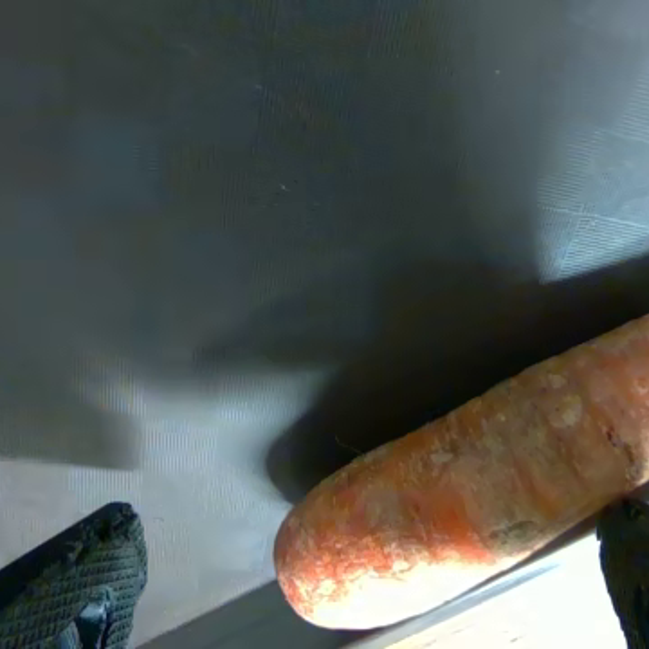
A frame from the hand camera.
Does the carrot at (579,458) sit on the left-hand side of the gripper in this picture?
no
